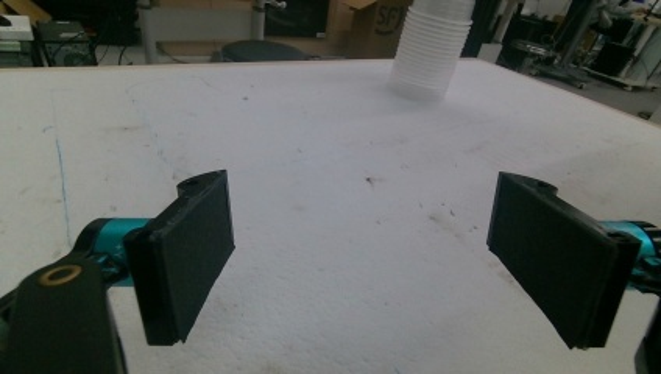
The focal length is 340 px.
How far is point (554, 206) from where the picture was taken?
0.256 feet

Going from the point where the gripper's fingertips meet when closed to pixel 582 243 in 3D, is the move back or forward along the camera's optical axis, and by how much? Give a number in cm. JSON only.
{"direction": "back", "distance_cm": 4.4}

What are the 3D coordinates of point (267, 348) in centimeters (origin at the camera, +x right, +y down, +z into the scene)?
(-2.4, 6.1, 12.9)

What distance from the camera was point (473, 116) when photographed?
1.244ft

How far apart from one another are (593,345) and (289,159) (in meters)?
0.199

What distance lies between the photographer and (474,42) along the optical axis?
1.284 m

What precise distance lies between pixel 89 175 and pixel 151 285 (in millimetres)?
167

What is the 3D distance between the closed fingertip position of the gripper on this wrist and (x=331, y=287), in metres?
0.059

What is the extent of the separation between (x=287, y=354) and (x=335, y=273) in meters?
0.046

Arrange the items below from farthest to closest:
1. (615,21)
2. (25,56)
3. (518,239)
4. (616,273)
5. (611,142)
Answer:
(615,21), (25,56), (611,142), (518,239), (616,273)

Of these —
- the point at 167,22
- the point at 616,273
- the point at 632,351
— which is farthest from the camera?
the point at 167,22

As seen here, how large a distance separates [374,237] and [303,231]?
1.58 inches

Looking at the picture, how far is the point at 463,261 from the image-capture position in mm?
185

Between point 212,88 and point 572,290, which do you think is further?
point 212,88

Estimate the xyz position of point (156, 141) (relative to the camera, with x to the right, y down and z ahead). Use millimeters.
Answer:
(-121, -32, 234)

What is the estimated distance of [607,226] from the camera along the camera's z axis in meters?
0.071

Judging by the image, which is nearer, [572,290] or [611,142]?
[572,290]

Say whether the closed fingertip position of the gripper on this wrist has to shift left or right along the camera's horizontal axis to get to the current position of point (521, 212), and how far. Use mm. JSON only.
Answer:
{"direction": "right", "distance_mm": 41}

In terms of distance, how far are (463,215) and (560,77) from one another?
415.4 cm

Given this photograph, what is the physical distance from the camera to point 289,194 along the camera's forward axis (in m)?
0.209

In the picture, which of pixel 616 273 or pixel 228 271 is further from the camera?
pixel 228 271

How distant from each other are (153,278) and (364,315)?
10.3 cm

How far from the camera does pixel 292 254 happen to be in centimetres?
16.9

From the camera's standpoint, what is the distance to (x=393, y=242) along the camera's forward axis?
0.618 feet

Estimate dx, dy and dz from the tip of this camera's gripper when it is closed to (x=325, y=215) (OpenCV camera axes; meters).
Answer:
(-0.013, 0.009, 0.084)

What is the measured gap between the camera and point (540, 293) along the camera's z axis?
0.270 ft

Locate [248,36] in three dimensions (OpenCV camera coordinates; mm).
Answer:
(-439, -806, 1804)
